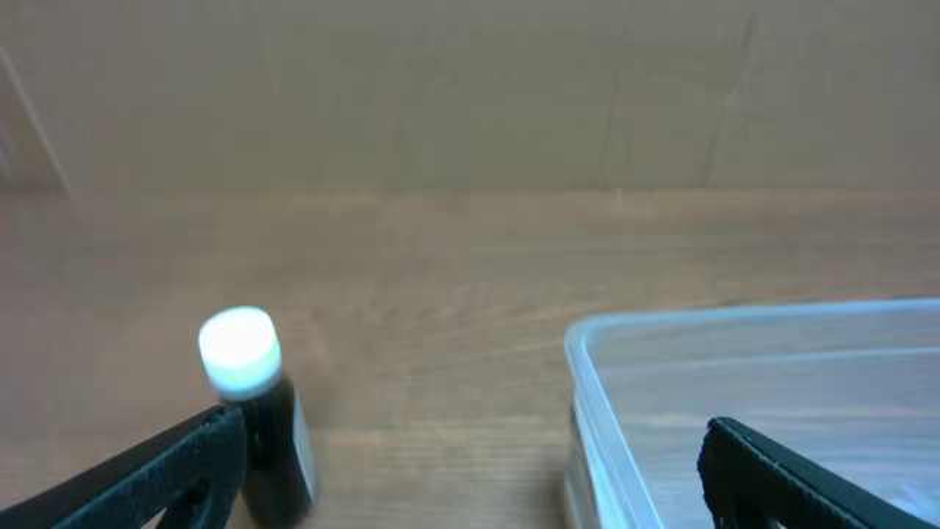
<question>If the bottle @ column 240, row 347 were slid sideways to the farther side edge of the photo, which edge would it reach, right or left?</question>
<answer>Right</answer>
<question>To keep the part of the container @ column 820, row 372 in view, which half of the photo should you cover, the right or left?</question>
<answer>Left</answer>
